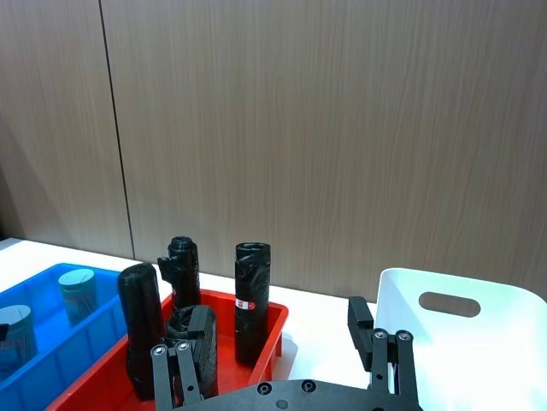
the black roll seen at x=251, y=254 depth ... 0.417 metres
grip width for the black roll seen at x=251, y=254 ... 0.040 metres
the black roll seen at x=251, y=254 longest visible dimension ... 0.163 metres
